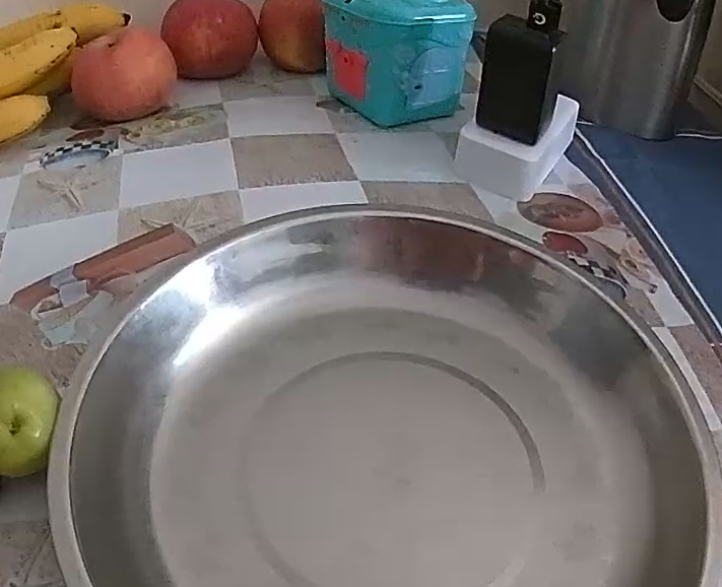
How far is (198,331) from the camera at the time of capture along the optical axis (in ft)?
0.803

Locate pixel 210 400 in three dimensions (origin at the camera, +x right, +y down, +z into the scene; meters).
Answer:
(-0.058, 0.041, 0.232)

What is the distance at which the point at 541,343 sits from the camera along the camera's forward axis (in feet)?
0.863

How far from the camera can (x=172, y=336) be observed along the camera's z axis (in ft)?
0.773

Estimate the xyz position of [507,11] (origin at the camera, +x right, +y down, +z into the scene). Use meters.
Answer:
(0.148, -0.280, 0.553)

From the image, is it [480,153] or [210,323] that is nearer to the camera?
[210,323]

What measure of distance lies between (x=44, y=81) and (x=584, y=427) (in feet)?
1.349

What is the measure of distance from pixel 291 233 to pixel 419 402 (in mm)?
90

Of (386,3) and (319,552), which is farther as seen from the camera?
(386,3)

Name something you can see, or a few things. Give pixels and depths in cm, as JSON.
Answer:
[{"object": "charger block", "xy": [519, 119], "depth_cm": 33.7}, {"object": "wide steel plate", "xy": [382, 475], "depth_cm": 21.6}, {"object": "teal box", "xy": [396, 49], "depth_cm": 36.2}]

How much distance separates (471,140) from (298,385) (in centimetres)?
18.7

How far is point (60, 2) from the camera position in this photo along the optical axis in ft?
1.486

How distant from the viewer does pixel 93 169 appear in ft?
1.162

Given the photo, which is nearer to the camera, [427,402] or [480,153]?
[427,402]

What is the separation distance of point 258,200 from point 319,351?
112 millimetres

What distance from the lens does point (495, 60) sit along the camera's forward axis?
0.321m

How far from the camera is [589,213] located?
354mm

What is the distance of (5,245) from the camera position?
302 mm
